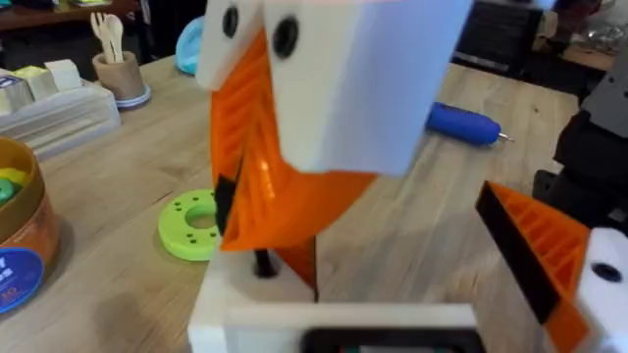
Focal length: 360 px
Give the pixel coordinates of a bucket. (20,235)
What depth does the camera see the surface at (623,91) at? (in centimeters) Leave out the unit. 30.6
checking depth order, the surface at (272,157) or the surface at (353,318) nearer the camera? surface at (353,318)
